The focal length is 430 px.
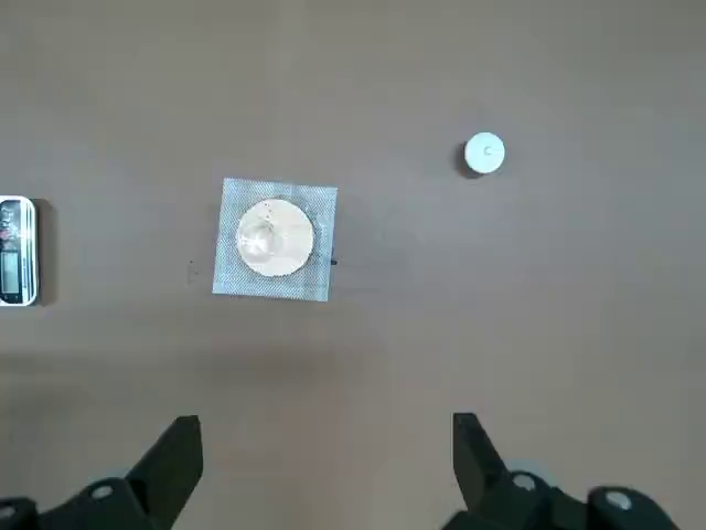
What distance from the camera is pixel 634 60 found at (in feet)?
1.926

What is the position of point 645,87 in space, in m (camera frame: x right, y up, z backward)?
(0.405, 0.249, -0.588)

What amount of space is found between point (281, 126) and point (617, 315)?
1.772 feet

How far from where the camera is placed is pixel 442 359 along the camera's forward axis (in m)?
0.602

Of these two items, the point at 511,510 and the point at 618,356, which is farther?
the point at 618,356

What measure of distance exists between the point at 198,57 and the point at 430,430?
24.19 inches

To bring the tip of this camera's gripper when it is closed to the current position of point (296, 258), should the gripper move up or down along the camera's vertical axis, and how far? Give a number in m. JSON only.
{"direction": "up", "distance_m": 0.063}

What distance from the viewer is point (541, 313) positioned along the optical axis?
1.966 ft

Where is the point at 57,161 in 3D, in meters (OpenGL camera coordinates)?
(-0.414, 0.147, -0.591)

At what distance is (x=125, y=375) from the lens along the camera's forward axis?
0.602 meters

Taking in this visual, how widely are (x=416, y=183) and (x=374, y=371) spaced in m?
0.269

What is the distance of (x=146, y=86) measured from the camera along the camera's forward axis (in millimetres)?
588

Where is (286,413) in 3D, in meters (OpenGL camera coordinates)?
(-0.097, -0.208, -0.605)

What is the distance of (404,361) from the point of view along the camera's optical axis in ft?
1.975

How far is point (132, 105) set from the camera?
0.589 metres

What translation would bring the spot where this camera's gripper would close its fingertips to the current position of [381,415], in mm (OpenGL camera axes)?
(46, -156, -449)

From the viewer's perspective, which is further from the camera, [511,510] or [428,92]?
[428,92]

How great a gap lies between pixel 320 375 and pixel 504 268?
11.78 inches

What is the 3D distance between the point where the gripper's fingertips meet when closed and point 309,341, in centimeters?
45.2

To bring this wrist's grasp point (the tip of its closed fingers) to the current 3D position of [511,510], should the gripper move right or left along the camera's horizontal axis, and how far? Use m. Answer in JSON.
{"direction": "right", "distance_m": 0.041}

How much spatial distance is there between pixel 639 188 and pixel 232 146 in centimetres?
57.1

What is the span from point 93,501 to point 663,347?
0.712m

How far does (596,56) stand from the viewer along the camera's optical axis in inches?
23.11

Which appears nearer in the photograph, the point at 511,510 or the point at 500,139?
the point at 511,510

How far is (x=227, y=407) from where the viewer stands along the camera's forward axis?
604mm
